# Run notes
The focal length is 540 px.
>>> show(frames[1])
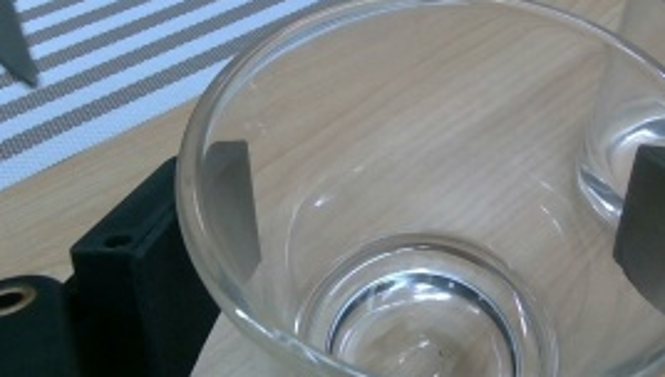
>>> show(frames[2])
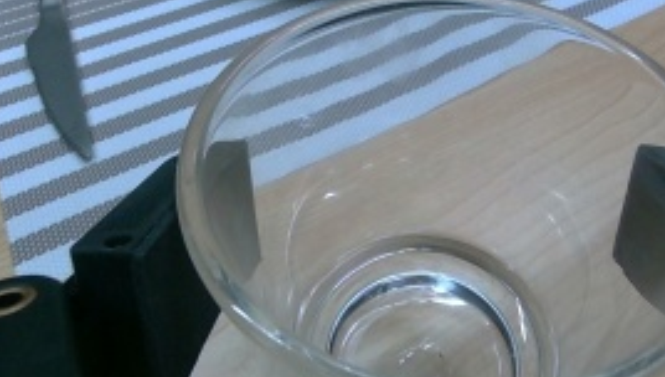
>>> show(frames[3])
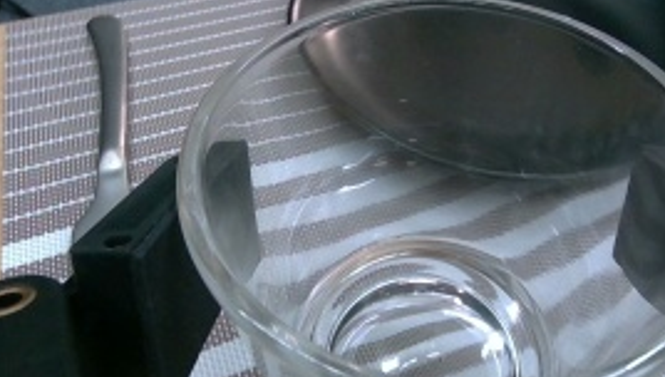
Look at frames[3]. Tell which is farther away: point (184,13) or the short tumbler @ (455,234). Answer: point (184,13)
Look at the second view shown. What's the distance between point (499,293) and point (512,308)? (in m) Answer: 0.006 m
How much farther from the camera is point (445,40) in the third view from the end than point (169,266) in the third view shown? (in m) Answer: 0.033 m
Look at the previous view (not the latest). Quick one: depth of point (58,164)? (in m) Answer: 0.229 m
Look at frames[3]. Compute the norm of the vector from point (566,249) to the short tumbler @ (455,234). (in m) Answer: 0.034 m
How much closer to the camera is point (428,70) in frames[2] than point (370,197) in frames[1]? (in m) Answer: 0.025 m
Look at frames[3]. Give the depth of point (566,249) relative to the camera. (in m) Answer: 0.116 m
